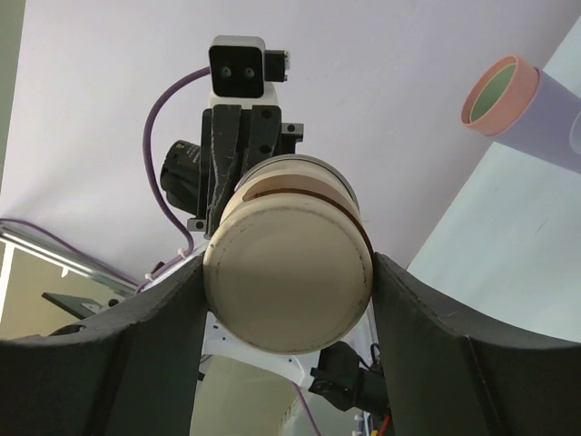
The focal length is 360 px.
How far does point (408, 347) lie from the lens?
9.8cm

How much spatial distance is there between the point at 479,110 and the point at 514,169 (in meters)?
0.180

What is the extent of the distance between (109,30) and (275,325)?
0.781 metres

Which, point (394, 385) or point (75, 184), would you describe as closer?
point (394, 385)

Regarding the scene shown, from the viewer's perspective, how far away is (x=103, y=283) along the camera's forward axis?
925 millimetres

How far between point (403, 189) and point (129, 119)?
2.011ft

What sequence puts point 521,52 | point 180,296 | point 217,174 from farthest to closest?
1. point 521,52
2. point 217,174
3. point 180,296

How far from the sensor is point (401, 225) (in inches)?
31.80

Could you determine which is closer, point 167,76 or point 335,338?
point 335,338

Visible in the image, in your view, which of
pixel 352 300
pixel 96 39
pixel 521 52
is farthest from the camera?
pixel 96 39

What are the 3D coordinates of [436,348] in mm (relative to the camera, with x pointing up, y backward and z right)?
(-28, -78, 31)

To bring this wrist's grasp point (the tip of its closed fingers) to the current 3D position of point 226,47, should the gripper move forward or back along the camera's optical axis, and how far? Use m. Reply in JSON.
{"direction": "forward", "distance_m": 0.116}

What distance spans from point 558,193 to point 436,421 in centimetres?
48.1

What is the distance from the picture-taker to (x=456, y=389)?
0.068m

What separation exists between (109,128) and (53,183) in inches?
8.49

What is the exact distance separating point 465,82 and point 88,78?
0.762 metres

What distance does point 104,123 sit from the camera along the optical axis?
0.769 meters

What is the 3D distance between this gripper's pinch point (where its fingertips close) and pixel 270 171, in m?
0.042

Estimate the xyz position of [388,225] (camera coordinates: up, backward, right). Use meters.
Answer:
(-0.013, -0.811, 0.213)

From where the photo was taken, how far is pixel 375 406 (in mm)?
562

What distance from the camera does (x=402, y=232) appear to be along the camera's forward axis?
0.814 meters

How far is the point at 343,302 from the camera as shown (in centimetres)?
13.1

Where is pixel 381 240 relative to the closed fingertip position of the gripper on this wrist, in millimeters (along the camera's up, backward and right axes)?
(-30, -677, 204)

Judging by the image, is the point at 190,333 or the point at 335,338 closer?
the point at 190,333

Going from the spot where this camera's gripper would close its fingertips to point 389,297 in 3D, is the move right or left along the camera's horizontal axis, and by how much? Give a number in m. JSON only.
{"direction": "right", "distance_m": 0.032}

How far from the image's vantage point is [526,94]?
0.362 meters

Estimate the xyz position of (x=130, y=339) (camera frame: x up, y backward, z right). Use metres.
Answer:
(-0.025, -0.075, -0.035)
